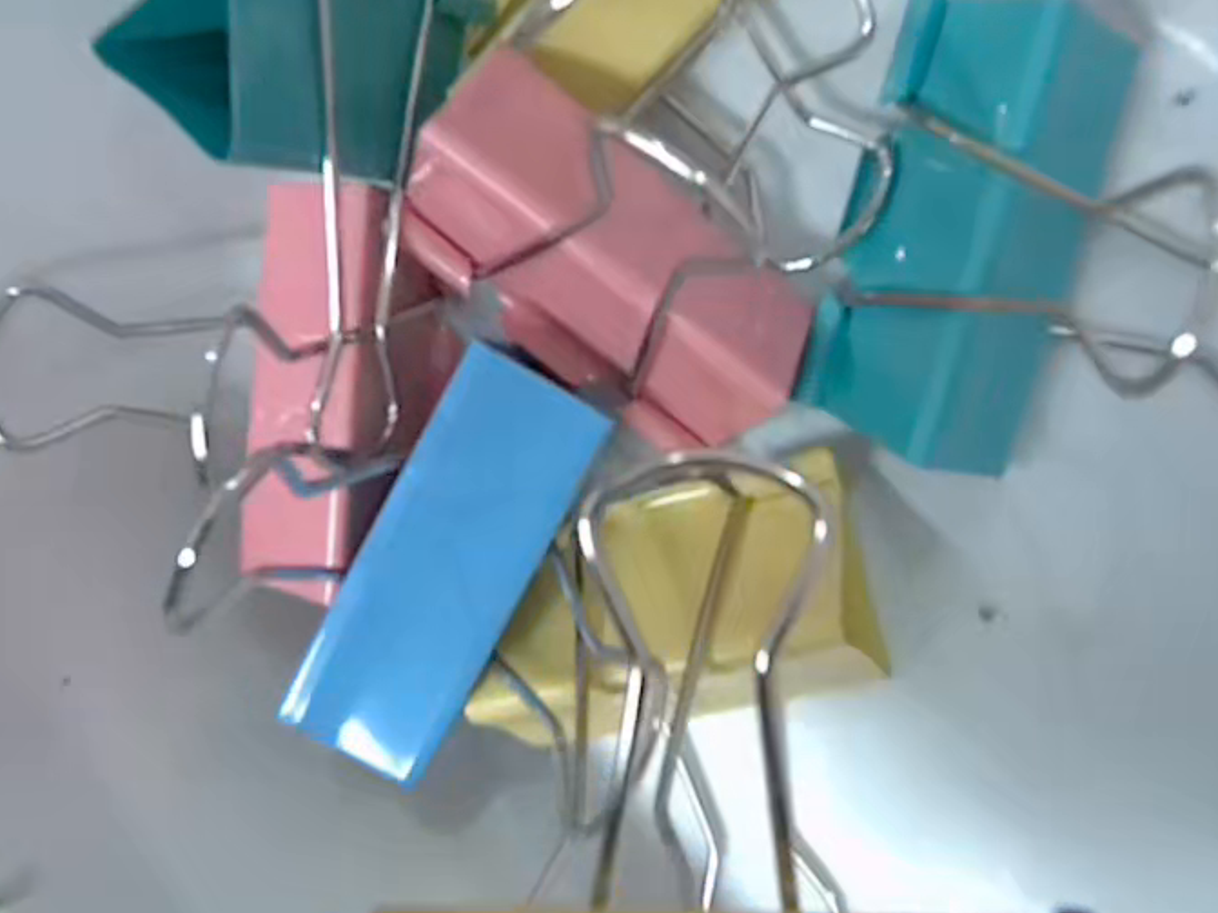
**Could you tell me whether the pink clip near (500, 169) would fit into a gap 0.6 inches wide? (yes/no)**
no

**What's the range from the camera to the teal clip near (924, 373)? Tell me briefly.**
Roughly 5.4 inches.

**Give an estimate of the overall length of the pink clip near (500, 169). Tell me briefly.**
That's around 2.0 inches.

**Width of the blue binder clip near (500, 463) please. Tell me briefly.**
I'd estimate 0.8 inches.

**Tell me the actual length of the blue binder clip near (500, 463). Tell me briefly.**
close to 1.9 inches

**Distance, the pink clip near (500, 169) to the blue binder clip near (500, 463)? Tell me briefly.**
About 1.3 inches, straight-line.

